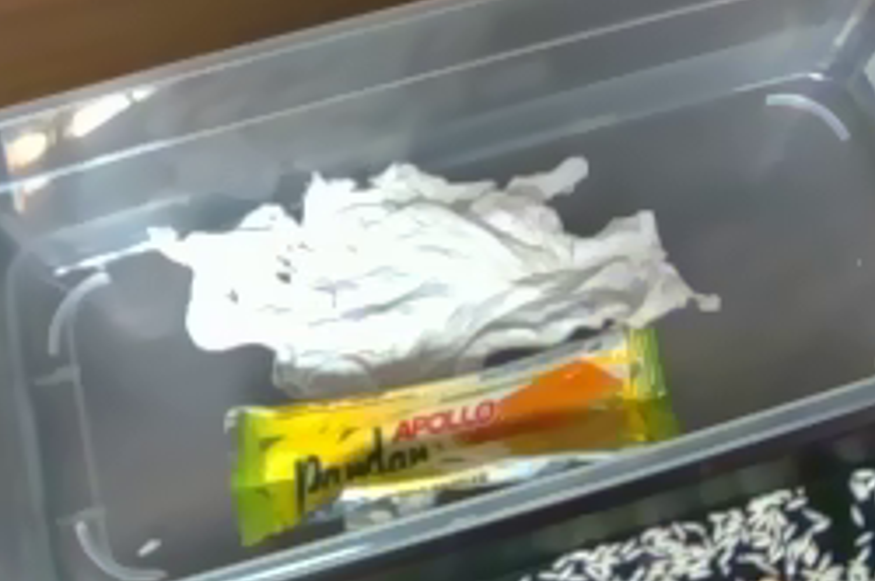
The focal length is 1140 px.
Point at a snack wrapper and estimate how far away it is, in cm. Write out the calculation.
Position in the image: (572, 404)
Edges: (231, 480), (663, 375)
Size in pixels = sqrt((663 - 231)**2 + (480 - 375)**2) = 445 px
Actual size ~ 13.6 cm
Depth = focal length * actual size / size in pixels = 1140 * 13.6 / 445 = 34.8 cm
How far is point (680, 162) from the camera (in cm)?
39.6
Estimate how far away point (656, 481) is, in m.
0.362
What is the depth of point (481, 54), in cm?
34.3
